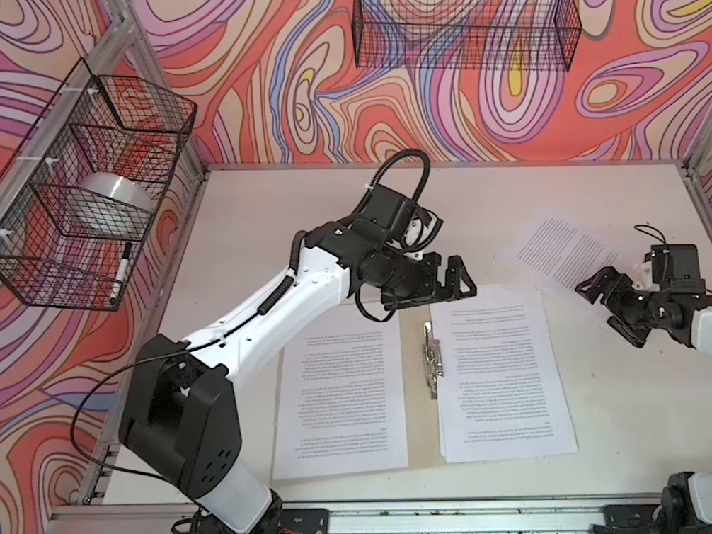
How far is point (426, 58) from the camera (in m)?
1.08
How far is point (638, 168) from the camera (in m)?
1.26
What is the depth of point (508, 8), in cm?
100.3
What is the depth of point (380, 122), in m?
1.19
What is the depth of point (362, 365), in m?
0.92
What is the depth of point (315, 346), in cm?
94.0
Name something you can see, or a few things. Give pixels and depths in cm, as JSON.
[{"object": "silver tape roll", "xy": [107, 204], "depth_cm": 71.1}]
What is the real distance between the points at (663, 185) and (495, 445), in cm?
74.9
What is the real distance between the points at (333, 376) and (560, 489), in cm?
40.9
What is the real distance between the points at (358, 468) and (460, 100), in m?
0.76
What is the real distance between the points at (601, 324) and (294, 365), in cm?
56.9
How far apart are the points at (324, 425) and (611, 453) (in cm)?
46.6
